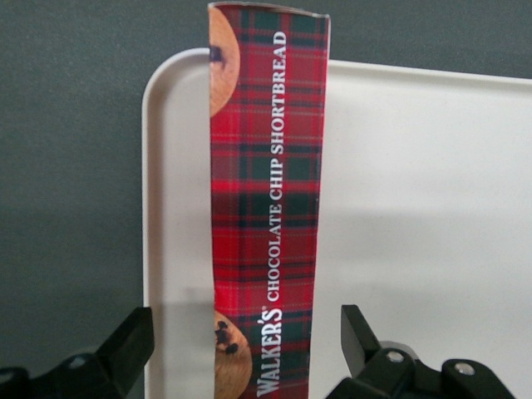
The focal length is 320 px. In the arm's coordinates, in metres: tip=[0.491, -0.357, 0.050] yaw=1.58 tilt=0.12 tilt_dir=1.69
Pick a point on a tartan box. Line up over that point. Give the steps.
Tartan box: pixel (268, 49)
Going straight down, the gripper lands at: (244, 307)
Gap right in the picture ≈ 0.008 m
Gap up in the picture ≈ 0.110 m
Picture right, in the arm's axes = (cos(yaw), sin(yaw)) = (cos(1.58), sin(1.58)) = (-0.009, 1.000)
Picture up, in the arm's axes = (-sin(yaw), cos(yaw)) = (-1.000, -0.009)
Move = gap right × picture right + gap up × picture up = 0.008 × (-0.009, 1.000) + 0.110 × (-1.000, -0.009) = (-0.110, 0.007) m
Goal = tip + move = (0.491, -0.357) + (-0.110, 0.007) = (0.381, -0.350) m
Length of the move = √((-0.110)² + 0.007²) = 0.110 m
Lined up before moving (within 0.02 m)? 0.110 ≥ 0.02, so no
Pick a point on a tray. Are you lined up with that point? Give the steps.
Tray: pixel (426, 233)
Going straight down, the gripper lands at: (244, 307)
Gap right in the picture ≈ 0.124 m
Gap up in the picture ≈ 0.023 m
Picture right, in the arm's axes = (cos(yaw), sin(yaw)) = (cos(1.58), sin(1.58)) = (-0.009, 1.000)
Picture up, in the arm's axes = (-sin(yaw), cos(yaw)) = (-1.000, -0.009)
Move = gap right × picture right + gap up × picture up = 0.124 × (-0.009, 1.000) + 0.023 × (-1.000, -0.009) = (-0.024, 0.124) m
Goal = tip + move = (0.491, -0.357) + (-0.024, 0.124) = (0.467, -0.233) m
Length of the move = √((-0.024)² + 0.124²) = 0.126 m
Lined up (within 0.02 m)? 0.126 ≥ 0.02, so no
